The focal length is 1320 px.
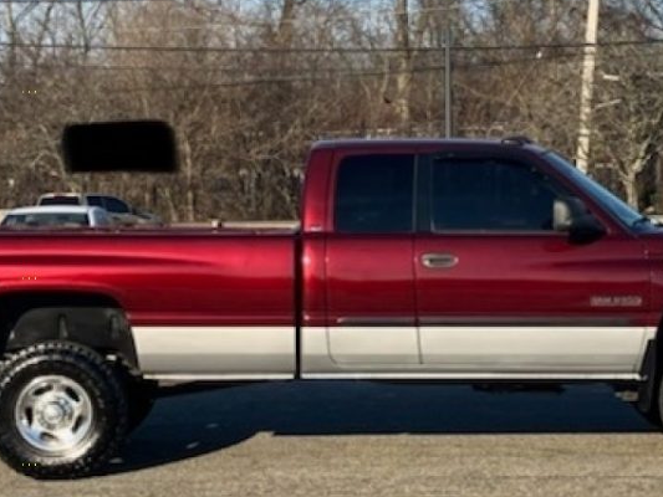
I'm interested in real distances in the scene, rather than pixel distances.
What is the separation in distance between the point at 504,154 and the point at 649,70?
27.0 metres

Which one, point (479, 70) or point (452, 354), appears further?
point (479, 70)

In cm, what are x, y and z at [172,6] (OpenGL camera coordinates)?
(-530, 806, -4433)

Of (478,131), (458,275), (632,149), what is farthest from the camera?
(478,131)

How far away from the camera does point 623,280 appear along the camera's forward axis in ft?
25.2

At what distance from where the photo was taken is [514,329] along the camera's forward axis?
7.68 metres

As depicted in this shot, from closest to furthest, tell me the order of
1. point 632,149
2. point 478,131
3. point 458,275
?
1. point 458,275
2. point 632,149
3. point 478,131

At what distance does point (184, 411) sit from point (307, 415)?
103cm

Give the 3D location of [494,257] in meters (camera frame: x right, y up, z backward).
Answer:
(0.96, -0.05, -7.69)

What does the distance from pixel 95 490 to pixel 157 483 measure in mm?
362

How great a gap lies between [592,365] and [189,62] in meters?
35.1

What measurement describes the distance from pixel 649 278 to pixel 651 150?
26.8 m

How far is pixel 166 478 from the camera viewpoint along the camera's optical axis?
7834mm

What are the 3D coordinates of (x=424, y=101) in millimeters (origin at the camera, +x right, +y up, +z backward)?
(3223, 5083, -45511)

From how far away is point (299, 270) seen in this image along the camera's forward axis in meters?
7.72

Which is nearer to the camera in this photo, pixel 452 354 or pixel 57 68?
pixel 452 354

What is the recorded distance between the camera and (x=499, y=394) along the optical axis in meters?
10.5

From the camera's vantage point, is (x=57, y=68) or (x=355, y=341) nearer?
(x=355, y=341)

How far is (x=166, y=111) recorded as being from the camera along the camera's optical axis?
40.9 m

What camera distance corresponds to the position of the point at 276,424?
9559 millimetres

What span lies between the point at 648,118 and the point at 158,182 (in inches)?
588

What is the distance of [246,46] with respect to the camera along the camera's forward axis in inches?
1753

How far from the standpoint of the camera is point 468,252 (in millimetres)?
7701
